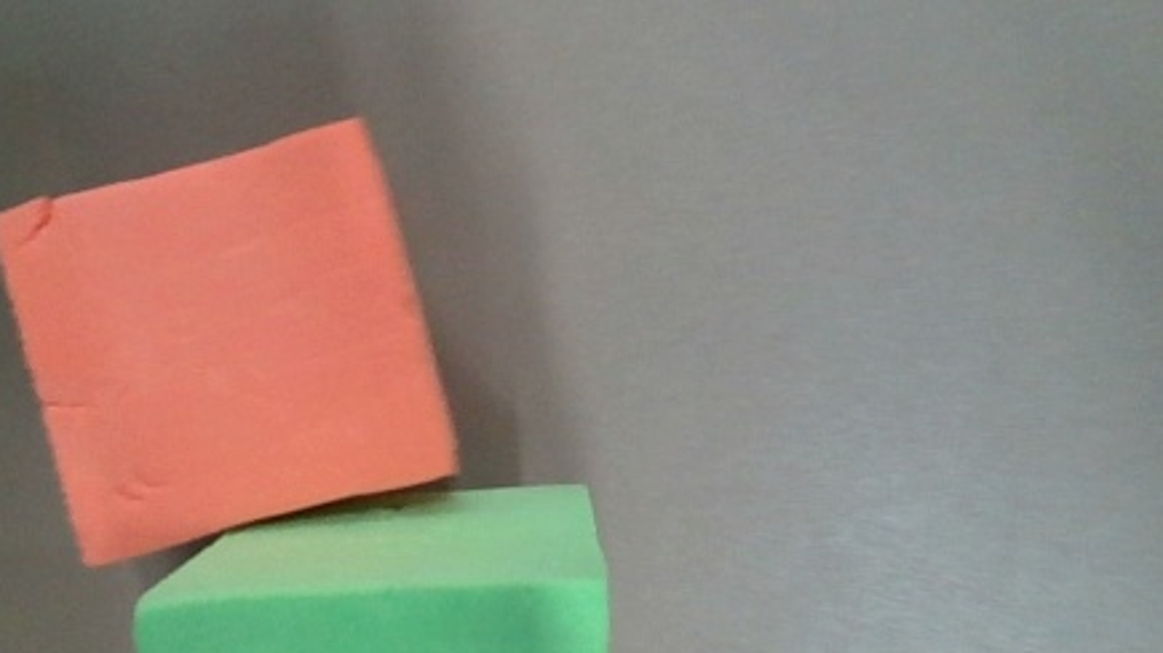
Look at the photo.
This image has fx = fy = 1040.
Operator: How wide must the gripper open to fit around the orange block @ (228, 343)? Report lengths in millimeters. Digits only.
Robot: 60
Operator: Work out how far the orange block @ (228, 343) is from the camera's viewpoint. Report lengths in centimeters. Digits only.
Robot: 15.9
